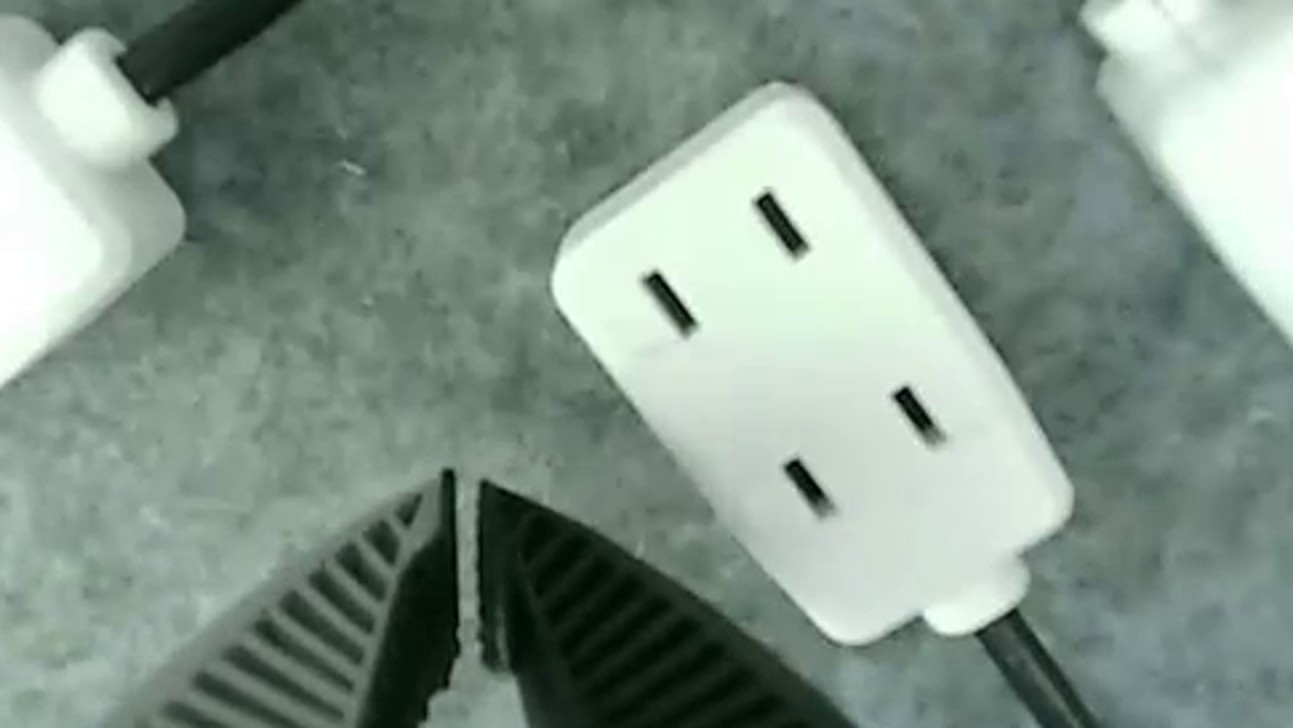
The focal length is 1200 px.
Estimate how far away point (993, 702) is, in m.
0.14
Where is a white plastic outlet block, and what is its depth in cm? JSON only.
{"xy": [814, 369], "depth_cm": 10.9}
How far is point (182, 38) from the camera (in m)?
0.11
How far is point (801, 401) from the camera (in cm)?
11.0
